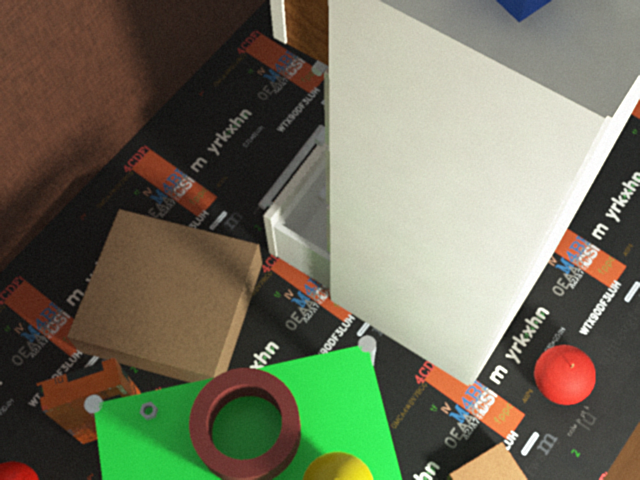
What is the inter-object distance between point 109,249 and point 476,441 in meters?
0.547

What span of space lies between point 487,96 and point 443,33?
60 mm

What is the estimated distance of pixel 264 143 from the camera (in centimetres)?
137.1

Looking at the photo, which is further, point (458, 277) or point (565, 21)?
point (458, 277)

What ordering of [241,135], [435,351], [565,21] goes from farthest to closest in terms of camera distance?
[241,135] > [435,351] > [565,21]

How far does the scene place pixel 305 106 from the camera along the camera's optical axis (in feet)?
4.582

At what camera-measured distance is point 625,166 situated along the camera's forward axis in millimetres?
1347

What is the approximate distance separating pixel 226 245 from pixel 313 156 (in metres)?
0.167

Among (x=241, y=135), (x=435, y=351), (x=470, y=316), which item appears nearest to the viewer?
(x=470, y=316)

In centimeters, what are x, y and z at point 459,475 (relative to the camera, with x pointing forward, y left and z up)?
(114.0, -17.4, -29.3)

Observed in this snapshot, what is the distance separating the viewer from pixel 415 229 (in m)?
0.916

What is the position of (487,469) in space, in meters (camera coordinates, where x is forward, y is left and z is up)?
(1.143, -0.209, -0.287)

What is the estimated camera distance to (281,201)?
118.5 cm

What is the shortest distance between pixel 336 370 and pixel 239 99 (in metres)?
0.567

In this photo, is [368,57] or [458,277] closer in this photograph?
[368,57]

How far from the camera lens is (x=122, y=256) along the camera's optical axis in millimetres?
1225

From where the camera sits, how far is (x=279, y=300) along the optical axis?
1.269 m

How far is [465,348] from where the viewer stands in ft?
3.633

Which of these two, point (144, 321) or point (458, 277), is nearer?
point (458, 277)

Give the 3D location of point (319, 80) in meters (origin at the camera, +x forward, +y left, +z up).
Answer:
(1.415, 0.001, 0.247)

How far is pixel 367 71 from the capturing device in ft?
2.390

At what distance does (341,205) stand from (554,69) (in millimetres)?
391

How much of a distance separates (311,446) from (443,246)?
25.0cm
